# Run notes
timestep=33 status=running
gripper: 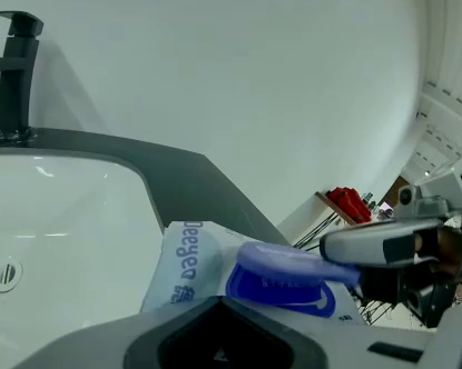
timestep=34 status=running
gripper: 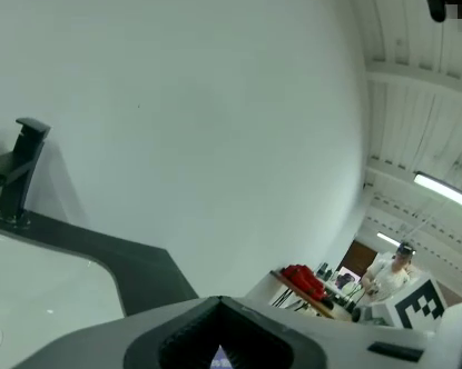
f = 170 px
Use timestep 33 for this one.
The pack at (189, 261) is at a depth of 10 centimetres.
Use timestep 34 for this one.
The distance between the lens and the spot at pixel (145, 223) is 40 centimetres.
